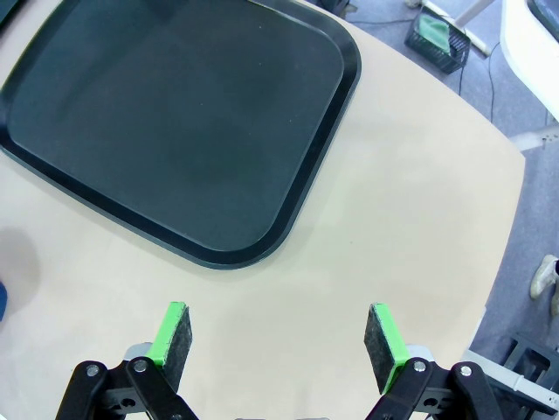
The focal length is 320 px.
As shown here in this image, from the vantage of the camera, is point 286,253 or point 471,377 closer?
point 471,377

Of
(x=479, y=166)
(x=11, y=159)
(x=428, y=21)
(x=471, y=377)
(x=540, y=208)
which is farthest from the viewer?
(x=540, y=208)

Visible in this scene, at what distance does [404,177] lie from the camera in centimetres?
29.2

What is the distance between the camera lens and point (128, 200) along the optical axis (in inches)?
9.98

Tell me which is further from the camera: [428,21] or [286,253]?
[428,21]

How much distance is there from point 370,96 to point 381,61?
1.83 inches

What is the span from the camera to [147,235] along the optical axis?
0.245 m

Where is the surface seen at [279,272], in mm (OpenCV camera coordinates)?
(-1, 49, 273)

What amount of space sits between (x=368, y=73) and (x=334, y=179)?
11.9 cm

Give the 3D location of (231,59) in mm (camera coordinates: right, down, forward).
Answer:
(-47, -149, 270)

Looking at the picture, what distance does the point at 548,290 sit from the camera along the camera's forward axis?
1.278 metres

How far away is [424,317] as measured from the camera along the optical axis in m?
0.292

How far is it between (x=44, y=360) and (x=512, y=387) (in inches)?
53.06

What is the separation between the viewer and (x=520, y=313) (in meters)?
1.239

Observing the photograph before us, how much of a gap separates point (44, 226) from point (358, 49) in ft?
1.158

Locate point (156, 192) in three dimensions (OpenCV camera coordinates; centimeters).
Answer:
(-10.7, -2.1, 25.7)

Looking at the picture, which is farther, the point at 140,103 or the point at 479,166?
the point at 479,166

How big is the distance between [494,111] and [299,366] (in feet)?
5.433

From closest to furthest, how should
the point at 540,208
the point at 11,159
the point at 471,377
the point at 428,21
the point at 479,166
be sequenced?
the point at 471,377 → the point at 11,159 → the point at 479,166 → the point at 428,21 → the point at 540,208

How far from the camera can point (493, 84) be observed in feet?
4.321

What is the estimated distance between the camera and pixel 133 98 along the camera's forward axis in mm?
256

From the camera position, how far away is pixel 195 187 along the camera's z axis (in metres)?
0.262

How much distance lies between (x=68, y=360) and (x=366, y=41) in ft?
1.473
